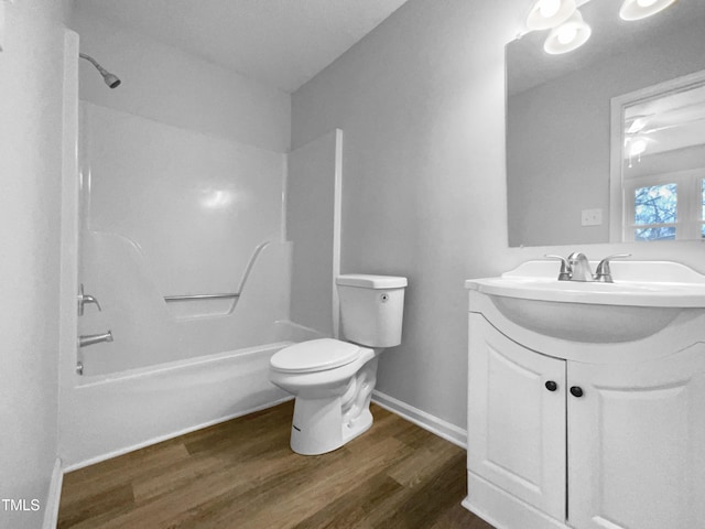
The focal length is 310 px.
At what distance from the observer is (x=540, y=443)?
903 mm

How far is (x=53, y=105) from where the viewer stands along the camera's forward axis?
3.31 ft

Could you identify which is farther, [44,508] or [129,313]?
[129,313]

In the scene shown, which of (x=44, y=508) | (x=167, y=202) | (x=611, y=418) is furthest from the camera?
(x=167, y=202)

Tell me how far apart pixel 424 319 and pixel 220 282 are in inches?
61.5

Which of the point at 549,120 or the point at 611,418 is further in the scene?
the point at 549,120

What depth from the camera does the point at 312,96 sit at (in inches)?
96.7

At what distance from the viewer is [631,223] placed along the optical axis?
3.42 feet

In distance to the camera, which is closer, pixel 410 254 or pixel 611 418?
pixel 611 418

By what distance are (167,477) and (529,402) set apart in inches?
54.2

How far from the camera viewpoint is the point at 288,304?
2.51 m

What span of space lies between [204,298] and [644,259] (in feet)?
7.91

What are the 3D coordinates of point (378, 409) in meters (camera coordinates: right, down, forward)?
(0.15, 0.85, 1.81)

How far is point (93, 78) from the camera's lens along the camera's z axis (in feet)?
6.11

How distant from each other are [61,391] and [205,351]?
3.00ft

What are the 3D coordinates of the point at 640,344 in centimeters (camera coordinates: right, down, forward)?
(69, 19, 74)

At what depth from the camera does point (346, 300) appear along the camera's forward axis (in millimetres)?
1711

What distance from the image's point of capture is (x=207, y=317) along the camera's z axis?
2.17 metres

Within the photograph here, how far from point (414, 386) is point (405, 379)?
0.07 metres

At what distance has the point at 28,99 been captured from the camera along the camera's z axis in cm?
70

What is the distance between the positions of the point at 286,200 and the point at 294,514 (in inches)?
84.9

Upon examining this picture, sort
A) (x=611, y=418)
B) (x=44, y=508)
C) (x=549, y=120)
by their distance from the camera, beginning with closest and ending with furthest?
(x=611, y=418), (x=44, y=508), (x=549, y=120)

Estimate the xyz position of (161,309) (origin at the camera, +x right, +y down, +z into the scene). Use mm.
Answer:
(-1215, 284, 1961)
